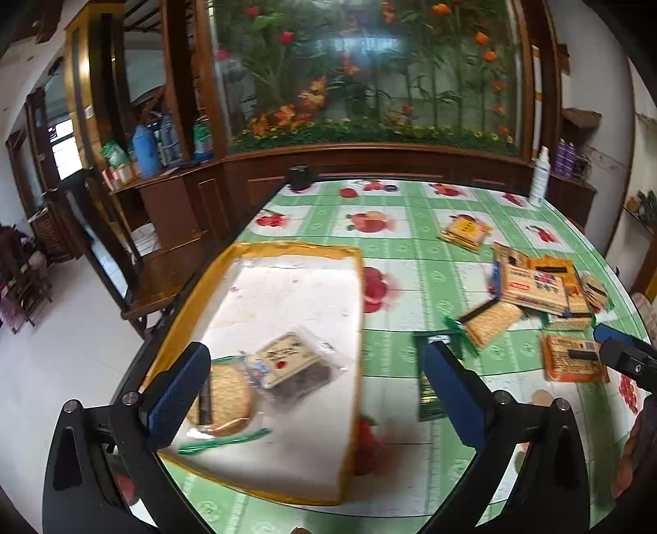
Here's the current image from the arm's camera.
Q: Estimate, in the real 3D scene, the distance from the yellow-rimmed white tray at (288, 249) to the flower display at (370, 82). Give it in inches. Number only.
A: 46.1
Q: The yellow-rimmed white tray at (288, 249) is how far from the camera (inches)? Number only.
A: 13.8
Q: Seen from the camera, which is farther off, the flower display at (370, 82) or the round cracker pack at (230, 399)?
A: flower display
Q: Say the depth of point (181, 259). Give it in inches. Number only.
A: 36.8
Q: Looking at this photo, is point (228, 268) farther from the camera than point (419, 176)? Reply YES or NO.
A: NO
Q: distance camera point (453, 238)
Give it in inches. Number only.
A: 14.7
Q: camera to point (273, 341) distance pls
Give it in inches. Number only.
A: 8.6
